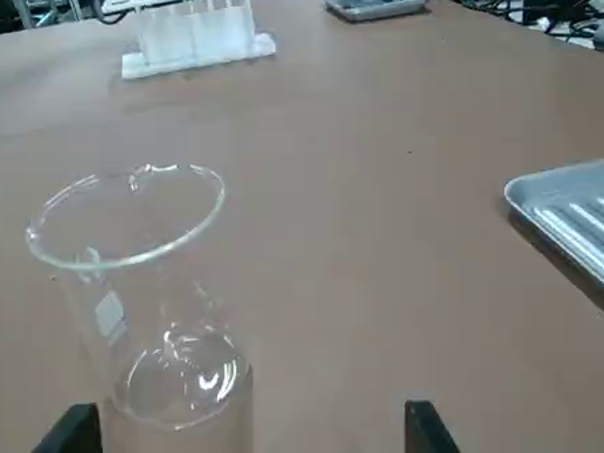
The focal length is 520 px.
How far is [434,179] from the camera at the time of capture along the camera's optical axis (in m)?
0.392

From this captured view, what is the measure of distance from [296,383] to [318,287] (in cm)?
6.9

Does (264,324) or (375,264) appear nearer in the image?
(264,324)

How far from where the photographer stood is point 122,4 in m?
0.670

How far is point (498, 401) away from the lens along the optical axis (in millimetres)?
226

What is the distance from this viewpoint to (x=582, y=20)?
73.2 centimetres

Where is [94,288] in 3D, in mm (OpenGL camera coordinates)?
(-113, -34, -277)

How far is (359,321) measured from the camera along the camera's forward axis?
10.80 inches

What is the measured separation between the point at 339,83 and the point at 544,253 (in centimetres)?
36.1

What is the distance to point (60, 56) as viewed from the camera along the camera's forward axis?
0.862 meters

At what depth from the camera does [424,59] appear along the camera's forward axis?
0.645 m

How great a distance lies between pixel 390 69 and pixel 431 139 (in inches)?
8.18

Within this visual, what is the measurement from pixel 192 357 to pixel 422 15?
0.743 metres

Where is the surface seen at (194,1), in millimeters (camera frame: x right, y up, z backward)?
(-145, 302, -685)

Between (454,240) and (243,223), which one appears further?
(243,223)

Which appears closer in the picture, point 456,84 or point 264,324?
point 264,324

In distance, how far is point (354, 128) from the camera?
1.595 feet

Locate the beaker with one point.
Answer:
(140, 296)
